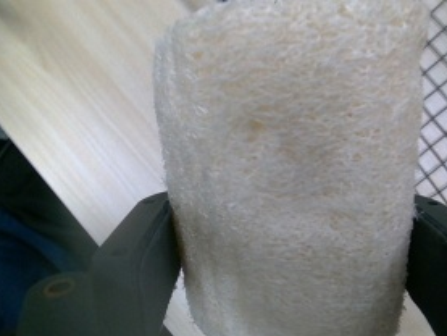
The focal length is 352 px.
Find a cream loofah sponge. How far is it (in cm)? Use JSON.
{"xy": [293, 176], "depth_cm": 6.6}
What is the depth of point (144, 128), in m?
0.276
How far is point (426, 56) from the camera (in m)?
0.224
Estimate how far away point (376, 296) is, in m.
0.077
